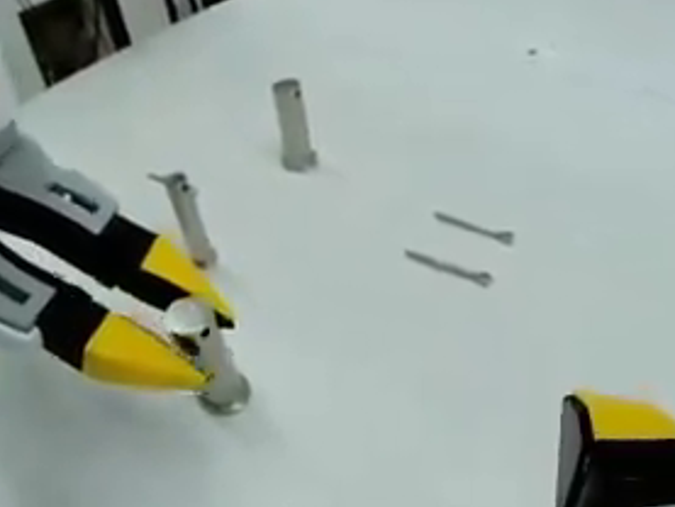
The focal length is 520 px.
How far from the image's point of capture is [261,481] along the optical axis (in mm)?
210

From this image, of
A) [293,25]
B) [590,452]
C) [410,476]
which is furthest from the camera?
[293,25]

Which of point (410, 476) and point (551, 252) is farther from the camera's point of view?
point (551, 252)

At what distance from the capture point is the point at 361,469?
0.693 feet

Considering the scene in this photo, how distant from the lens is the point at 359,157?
0.38 metres

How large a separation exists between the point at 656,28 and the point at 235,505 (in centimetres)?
64.5

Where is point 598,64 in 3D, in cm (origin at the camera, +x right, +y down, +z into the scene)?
(26.6, -17.1, 44.4)

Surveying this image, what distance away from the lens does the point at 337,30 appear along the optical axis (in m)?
0.57

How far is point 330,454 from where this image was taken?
218mm

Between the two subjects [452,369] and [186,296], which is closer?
[186,296]

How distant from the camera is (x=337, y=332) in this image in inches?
10.44

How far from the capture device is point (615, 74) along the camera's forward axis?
1.407ft

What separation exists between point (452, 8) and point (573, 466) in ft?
2.00

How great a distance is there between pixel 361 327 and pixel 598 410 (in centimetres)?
17.6

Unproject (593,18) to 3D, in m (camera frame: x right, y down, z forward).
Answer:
(0.325, -0.264, 0.531)

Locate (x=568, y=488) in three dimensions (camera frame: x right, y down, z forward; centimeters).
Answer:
(4.6, 4.7, 8.7)

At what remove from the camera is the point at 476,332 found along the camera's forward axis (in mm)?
256

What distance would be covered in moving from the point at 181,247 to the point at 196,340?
0.473 ft

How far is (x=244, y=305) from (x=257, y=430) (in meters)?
0.08

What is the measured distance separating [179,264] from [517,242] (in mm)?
193

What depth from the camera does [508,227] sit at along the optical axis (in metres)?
0.30

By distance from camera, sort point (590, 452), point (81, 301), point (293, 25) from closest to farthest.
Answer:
1. point (590, 452)
2. point (81, 301)
3. point (293, 25)

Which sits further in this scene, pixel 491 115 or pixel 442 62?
pixel 442 62
